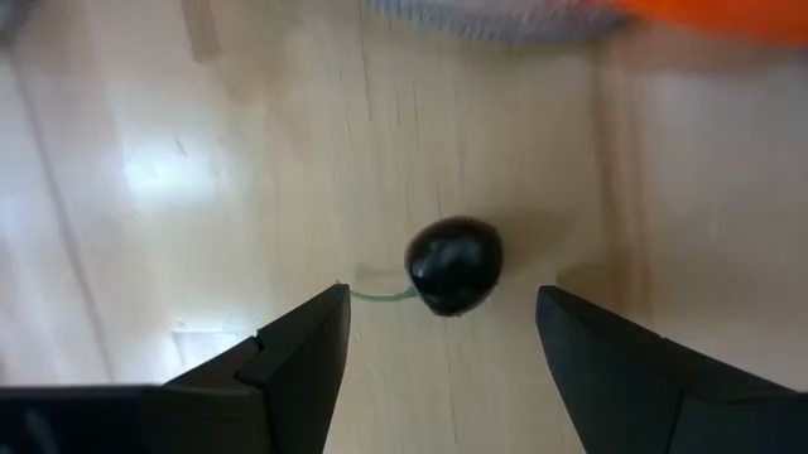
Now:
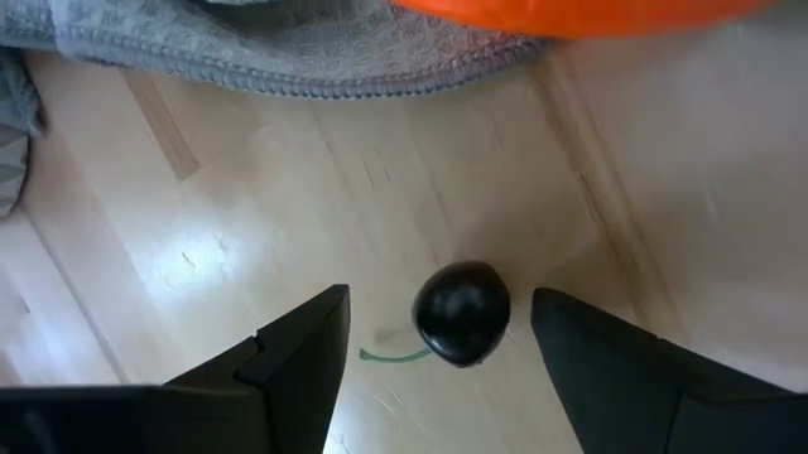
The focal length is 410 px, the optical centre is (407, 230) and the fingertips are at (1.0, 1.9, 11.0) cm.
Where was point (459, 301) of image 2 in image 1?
[455, 254]
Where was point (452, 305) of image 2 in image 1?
[447, 256]
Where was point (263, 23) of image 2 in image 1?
out of view
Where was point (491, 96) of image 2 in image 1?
[547, 64]
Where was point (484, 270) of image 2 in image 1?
[486, 229]
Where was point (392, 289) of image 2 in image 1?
[385, 229]
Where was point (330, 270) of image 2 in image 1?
[327, 200]
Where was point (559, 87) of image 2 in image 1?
[611, 74]
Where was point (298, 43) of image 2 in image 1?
out of view
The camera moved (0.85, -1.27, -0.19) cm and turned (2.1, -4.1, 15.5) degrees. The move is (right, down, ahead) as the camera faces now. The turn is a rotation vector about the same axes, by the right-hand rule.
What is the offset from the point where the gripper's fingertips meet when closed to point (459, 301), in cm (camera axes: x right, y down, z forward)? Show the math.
Same point in image 1: (455, 254)
Lens distortion: small
With the camera's turn undone = (455, 254) rotated by (-2.1, 4.1, -15.5) degrees = (492, 251)
Parallax in y = 251 - 301 = -50 px
Pixels from centre = 251 - 230 = 21 px
Depth = (focal length * move down - pixels from centre * move ahead) / parallax = (410 * (-1.27) - 21 * (-0.19)) / (-50) = (-520.7 - (-3.99)) / (-50) = -516.71 / (-50) = 10.3 cm
Right of the camera = (x - centre x) * depth / focal length = (459 - 407) * 10.3 / 410 = 1.3 cm
Down from the camera = (y - centre y) * depth / focal length = (301 - 230) * 10.3 / 410 = 1.8 cm
From the fingertips = (right, down, depth) - fingertips = (1.3, 1.8, 10.3) - (1.0, 1.9, 11.0) = (0.3, -0.1, -0.7) cm
Between the fingers? yes
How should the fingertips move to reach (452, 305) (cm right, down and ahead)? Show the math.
Same point in image 1: (447, 256)
Lens distortion: small
With the camera's turn undone = (447, 256) rotated by (-2.1, 4.1, -15.5) degrees = (484, 256)
Parallax in y = 256 - 305 = -49 px
Pixels from centre = 256 - 230 = 26 px
Depth = (focal length * move down - pixels from centre * move ahead) / parallax = (410 * (-1.27) - 26 * (-0.19)) / (-49) = (-520.7 - (-4.94)) / (-49) = -515.76 / (-49) = 10.5 cm
Right of the camera = (x - centre x) * depth / focal length = (452 - 407) * 10.5 / 410 = 1.2 cm
Down from the camera = (y - centre y) * depth / focal length = (305 - 230) * 10.5 / 410 = 1.9 cm
From the fingertips = (right, down, depth) - fingertips = (1.2, 1.9, 10.5) - (1.0, 1.9, 11.0) = (0.2, 0.0, -0.5) cm
Between the fingers? yes
